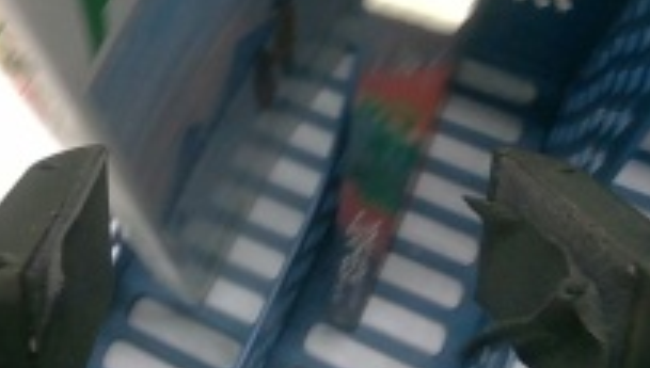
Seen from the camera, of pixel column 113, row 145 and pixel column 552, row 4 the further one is pixel column 552, row 4.
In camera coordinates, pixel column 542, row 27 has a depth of 35.7cm.
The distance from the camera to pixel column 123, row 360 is 32.2cm.
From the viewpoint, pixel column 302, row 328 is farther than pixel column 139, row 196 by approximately 11.6cm.
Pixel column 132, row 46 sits 18.0cm from the camera.
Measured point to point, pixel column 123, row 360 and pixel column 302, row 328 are 8.6cm apart.
